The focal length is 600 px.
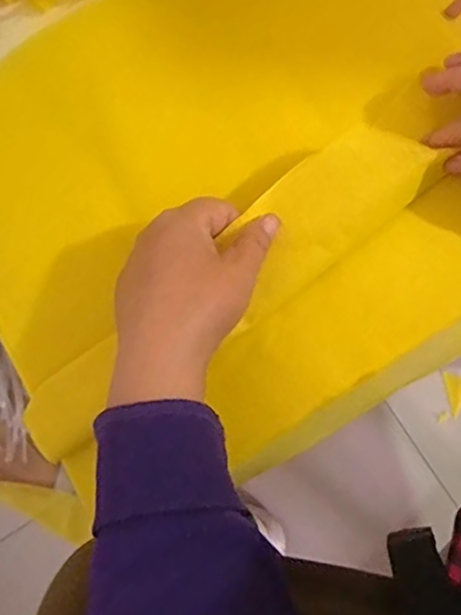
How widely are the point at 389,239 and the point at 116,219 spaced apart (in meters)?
0.180

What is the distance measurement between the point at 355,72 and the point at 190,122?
11.9 cm

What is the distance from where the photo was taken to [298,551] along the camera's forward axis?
72.1 cm

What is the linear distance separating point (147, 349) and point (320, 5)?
291 millimetres

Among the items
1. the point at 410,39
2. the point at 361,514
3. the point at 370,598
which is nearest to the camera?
the point at 370,598

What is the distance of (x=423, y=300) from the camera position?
37.1 cm

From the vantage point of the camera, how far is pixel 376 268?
37.6cm

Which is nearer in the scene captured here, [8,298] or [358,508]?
[8,298]

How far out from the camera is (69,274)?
15.71 inches

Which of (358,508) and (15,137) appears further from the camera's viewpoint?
(358,508)

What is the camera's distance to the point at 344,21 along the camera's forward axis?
0.415 m

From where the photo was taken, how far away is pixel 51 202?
409 millimetres

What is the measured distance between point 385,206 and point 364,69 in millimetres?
104

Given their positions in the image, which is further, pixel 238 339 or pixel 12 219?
pixel 12 219

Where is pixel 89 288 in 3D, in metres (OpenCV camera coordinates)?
(-0.091, -0.013, 0.396)

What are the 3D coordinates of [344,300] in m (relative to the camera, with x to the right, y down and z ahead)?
(0.072, -0.005, 0.374)

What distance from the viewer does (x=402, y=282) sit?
1.226 feet

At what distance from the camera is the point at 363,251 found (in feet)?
1.234

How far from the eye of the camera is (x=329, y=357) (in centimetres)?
36.8

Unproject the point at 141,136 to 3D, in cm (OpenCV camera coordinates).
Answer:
(-6.0, -11.7, 40.9)

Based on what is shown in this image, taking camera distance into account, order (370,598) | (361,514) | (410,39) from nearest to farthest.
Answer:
(370,598)
(410,39)
(361,514)

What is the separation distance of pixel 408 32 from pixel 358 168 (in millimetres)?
119

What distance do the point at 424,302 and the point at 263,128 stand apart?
159 mm
